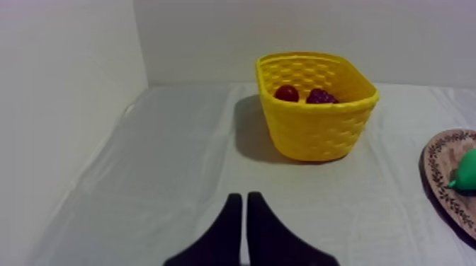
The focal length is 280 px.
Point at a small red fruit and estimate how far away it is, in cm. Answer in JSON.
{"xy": [287, 93], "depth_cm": 53.7}
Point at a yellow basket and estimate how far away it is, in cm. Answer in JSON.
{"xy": [314, 126], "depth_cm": 37.1}
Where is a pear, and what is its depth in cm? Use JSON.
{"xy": [465, 170], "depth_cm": 30.5}
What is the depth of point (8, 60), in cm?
26.9
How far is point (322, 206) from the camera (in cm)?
34.4
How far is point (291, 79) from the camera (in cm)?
56.6
